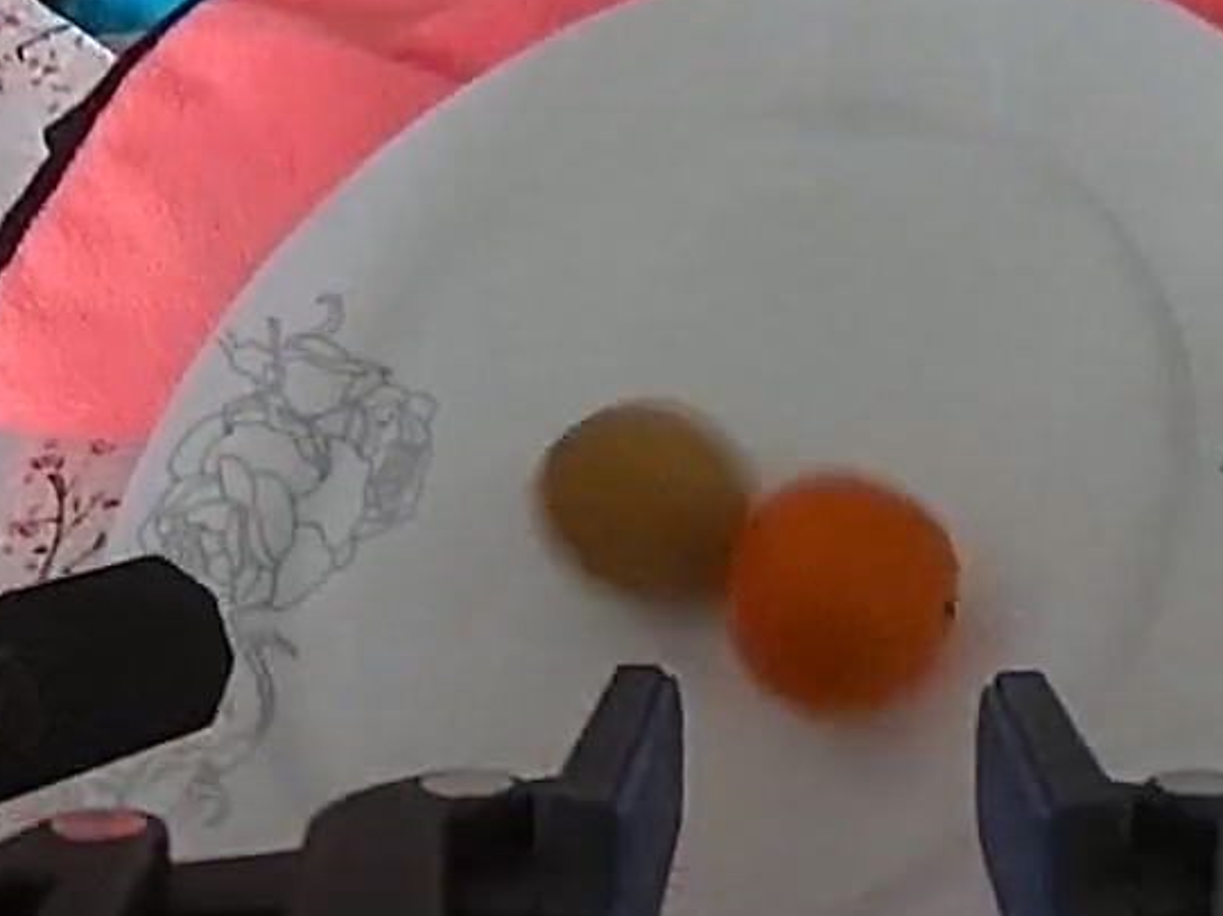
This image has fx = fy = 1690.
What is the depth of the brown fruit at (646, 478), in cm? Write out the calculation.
Actual size: about 2.7 cm
Opposite edges: (611, 591), (670, 406)
Size in the image = sqrt((670 - 611)^2 + (591 - 406)^2) = 194 px
Depth = focal length * actual size / size in the image = 1690 * 2.7 / 194 = 23.5 cm
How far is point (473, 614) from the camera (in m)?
0.244
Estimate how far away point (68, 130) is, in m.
0.332
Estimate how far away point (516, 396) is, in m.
0.267
